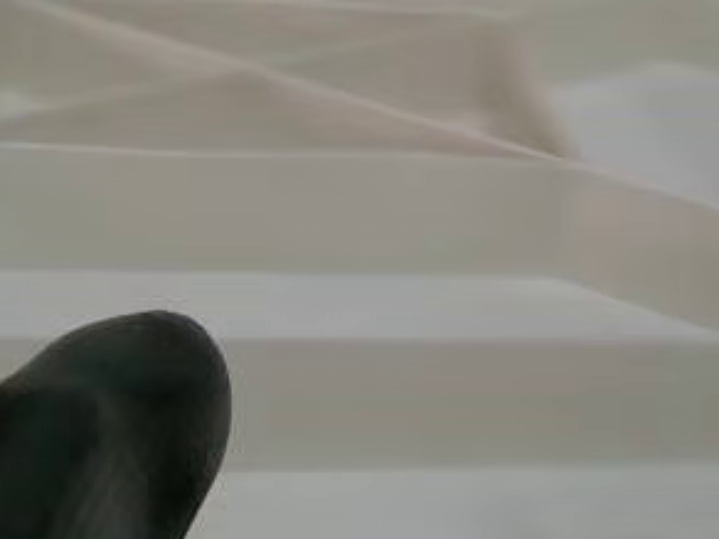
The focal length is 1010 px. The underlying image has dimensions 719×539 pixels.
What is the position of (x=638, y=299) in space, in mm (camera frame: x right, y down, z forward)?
(68, 7, 235)

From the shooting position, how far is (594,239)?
9.49 inches

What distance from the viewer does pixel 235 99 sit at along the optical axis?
0.858 feet

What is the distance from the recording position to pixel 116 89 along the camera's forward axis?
0.919ft

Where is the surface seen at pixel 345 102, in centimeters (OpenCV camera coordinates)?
(-0.2, -4.5, 26.8)

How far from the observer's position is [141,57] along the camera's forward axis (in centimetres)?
28.3

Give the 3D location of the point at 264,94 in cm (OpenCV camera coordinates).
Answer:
(-2.3, -4.6, 26.3)

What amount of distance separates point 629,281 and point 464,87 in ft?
0.33

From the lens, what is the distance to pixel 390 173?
239 mm

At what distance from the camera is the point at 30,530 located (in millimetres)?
65

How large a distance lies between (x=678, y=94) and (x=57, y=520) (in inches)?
13.11

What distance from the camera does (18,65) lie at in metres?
0.28

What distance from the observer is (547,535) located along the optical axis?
153mm

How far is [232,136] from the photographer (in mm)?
258
